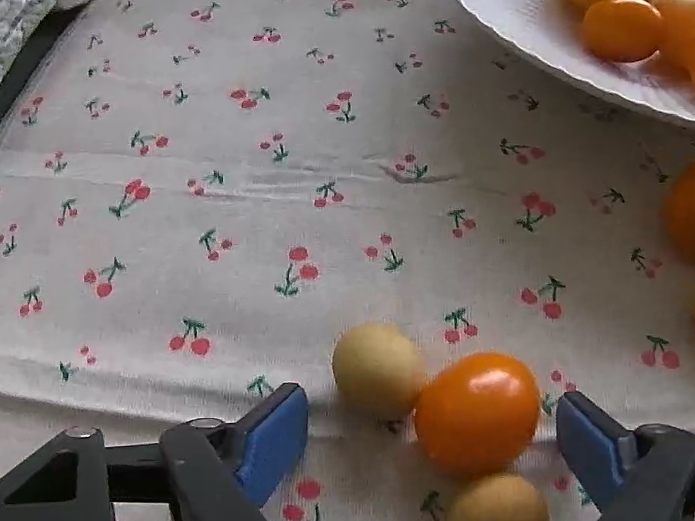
<question>answer left or right: which way must the glossy orange cherry tomato at (475, 411) move to be horizontally centred in the image?</question>
<answer>left</answer>
<question>Would the pale tan round fruit at (376, 369) be too wide to fit between fingers spread 40 millimeters apart? (Y/N)</question>
<answer>N</answer>
